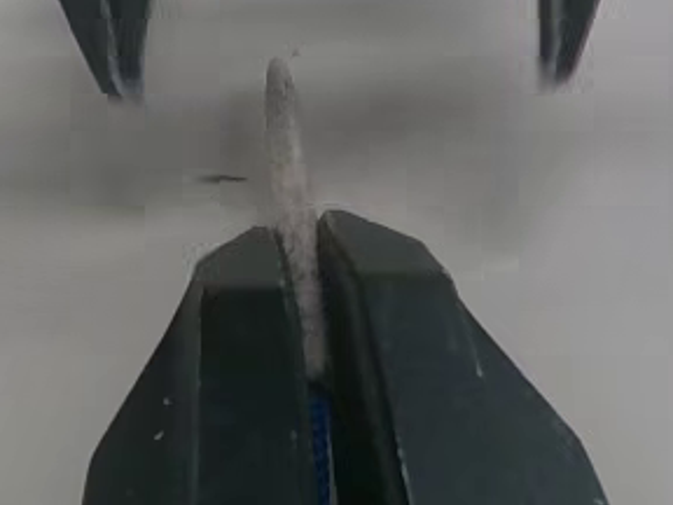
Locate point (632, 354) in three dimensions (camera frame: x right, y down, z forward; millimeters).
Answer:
(33, 11, 111)

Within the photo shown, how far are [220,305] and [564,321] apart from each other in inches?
1.99

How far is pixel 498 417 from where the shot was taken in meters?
0.07

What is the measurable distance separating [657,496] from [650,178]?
4.7 cm

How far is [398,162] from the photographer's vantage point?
5.14 inches

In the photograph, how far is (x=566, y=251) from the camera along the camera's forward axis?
0.12m

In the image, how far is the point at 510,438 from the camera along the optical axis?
0.07m

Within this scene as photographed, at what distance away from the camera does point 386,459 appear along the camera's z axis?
65mm

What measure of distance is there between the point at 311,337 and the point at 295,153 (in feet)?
0.13

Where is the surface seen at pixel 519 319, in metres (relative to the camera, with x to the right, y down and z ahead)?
(0.021, 0.008, 0.114)

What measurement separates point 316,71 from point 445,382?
3.26 inches

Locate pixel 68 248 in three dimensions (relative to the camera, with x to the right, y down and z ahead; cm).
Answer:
(-3.5, 0.0, 11.9)

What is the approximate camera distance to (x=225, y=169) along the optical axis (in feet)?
0.42

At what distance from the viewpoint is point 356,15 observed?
0.508 feet

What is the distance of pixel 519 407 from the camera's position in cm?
7.1

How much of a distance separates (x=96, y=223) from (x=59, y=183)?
0.40 inches

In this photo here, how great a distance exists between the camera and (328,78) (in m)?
0.14
